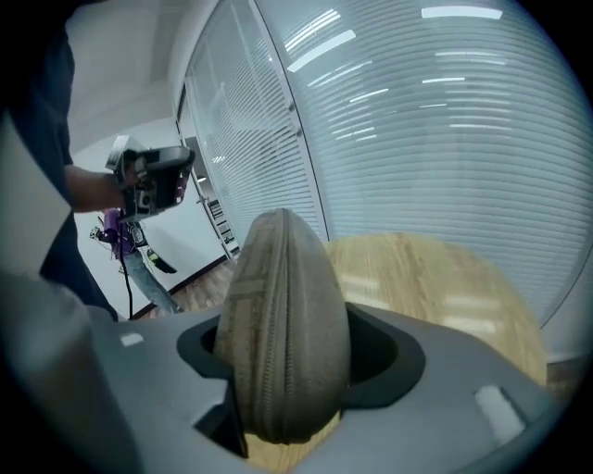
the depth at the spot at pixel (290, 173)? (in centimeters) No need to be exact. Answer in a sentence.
The distance between the lens and the spot at pixel (290, 173) is 59 cm.
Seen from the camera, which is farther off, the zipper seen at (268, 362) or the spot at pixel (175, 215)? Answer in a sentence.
Between the zipper seen at (268, 362) and the spot at pixel (175, 215), the object deeper in the scene is the spot at pixel (175, 215).
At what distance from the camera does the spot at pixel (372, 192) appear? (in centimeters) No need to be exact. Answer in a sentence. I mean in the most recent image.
From the lens, the spot at pixel (372, 192) is about 39 cm away.
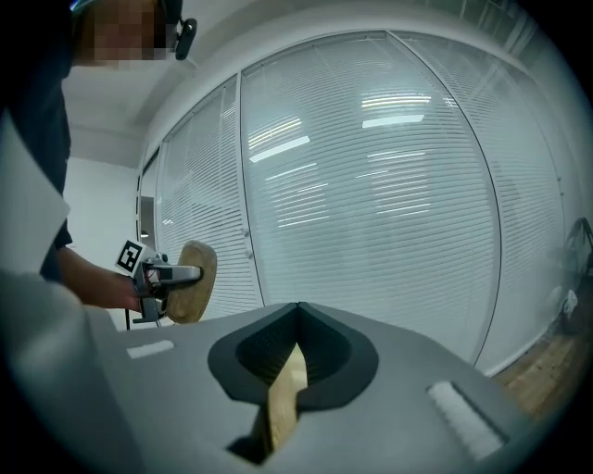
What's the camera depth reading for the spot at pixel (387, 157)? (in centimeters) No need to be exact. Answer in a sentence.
The camera is separated from the spot at pixel (387, 157) by 40 cm.
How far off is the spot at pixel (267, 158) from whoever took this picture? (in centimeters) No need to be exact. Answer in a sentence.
The distance between the camera and the spot at pixel (267, 158) comes out to 57 cm.
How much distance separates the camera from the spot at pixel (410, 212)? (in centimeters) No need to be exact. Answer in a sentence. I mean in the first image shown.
By my estimate, the spot at pixel (410, 212) is 34 cm from the camera.
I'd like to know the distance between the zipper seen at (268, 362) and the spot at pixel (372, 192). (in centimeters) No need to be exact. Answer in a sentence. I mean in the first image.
Taking depth into account, the zipper seen at (268, 362) and the spot at pixel (372, 192) are 46 cm apart.
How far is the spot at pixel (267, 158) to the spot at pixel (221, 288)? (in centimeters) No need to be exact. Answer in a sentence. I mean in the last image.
A straight line from the spot at pixel (267, 158) to the spot at pixel (221, 288) would be 71 cm long.
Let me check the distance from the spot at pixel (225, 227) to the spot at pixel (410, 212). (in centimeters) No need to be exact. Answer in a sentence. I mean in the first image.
The estimated distance from the spot at pixel (410, 212) to the spot at pixel (225, 227) is 270 cm.
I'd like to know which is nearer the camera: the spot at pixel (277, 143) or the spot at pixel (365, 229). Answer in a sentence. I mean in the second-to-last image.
Between the spot at pixel (277, 143) and the spot at pixel (365, 229), the one closer to the camera is the spot at pixel (365, 229).
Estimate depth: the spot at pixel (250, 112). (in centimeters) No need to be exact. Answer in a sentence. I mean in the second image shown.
The distance between the lens and the spot at pixel (250, 112) is 61 cm.
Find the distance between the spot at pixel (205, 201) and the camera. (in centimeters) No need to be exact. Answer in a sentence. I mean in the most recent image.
Relative to the camera, the spot at pixel (205, 201) sits at a depth of 73 cm.
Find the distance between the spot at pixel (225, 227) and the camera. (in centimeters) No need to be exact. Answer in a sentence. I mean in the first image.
The range from the camera to the spot at pixel (225, 227) is 245 cm.
